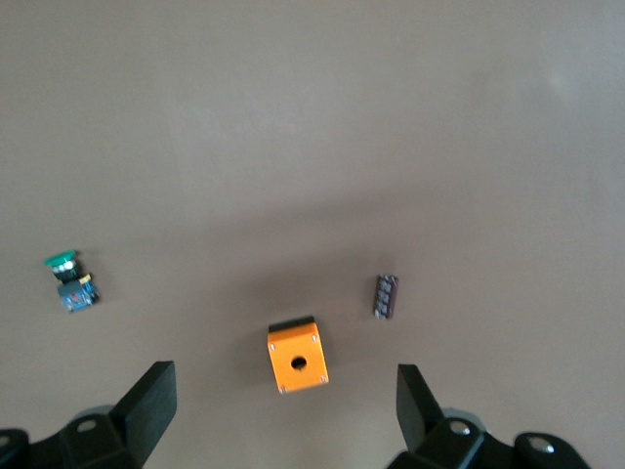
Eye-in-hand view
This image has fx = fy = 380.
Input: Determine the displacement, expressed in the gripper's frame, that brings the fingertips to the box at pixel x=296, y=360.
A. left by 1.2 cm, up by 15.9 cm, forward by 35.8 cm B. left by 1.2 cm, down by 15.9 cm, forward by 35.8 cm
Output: B. left by 1.2 cm, down by 15.9 cm, forward by 35.8 cm
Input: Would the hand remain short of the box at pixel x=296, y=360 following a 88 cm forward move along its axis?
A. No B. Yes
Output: A. No
